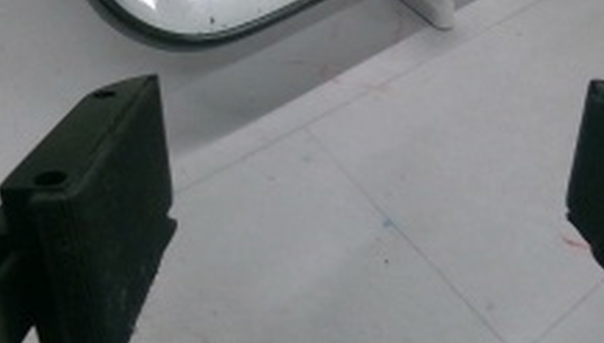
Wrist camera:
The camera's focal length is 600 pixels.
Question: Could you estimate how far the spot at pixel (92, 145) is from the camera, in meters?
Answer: approx. 0.086 meters

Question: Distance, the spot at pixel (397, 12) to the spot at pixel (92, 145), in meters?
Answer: approx. 0.168 meters

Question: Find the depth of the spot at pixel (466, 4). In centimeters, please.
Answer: approx. 23.4 centimeters

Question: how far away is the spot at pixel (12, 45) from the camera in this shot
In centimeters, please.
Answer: approx. 21.0 centimeters

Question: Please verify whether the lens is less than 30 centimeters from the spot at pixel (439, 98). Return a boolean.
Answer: true

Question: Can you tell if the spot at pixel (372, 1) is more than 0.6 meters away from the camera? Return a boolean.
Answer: false

